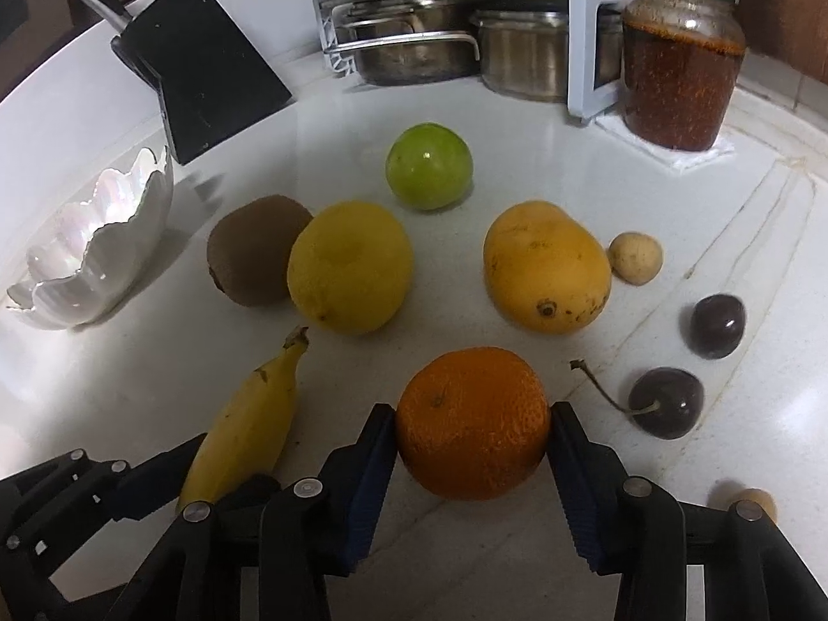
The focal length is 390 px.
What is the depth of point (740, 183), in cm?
24.7
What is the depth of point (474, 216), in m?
0.23
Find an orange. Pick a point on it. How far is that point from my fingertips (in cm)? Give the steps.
Where the fingertips would meet: at (473, 417), depth ≈ 12.9 cm
Orange: at (472, 422), depth ≈ 9.9 cm
Ahead = object depth − fingertip depth = 9.9 − 12.9 = -3.0 cm
Right of the fingertips ≈ -0.1 cm
Down from the fingertips ≈ -0.7 cm
Total distance = √(ahead² + right² + down²) = √((-3.0)² + (-0.1)² + (-0.7)²) = 3.1 cm
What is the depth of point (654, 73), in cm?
23.4
